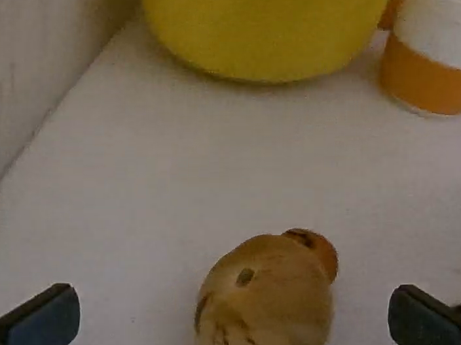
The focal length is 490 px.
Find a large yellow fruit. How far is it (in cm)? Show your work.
Pixel: (264, 303)
Edge pixels: (197, 304), (332, 308)
Apparent span = sqrt((332 - 197)**2 + (308 - 304)**2) = 135 px
True span ~ 4.4 cm
Depth = focal length * true span / apparent span = 490 * 4.4 / 135 = 16.0 cm
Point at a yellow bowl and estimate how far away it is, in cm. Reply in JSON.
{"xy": [235, 23], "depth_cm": 26.1}
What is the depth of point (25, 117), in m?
0.241
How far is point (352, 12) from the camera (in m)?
0.263
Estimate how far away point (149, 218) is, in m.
0.222
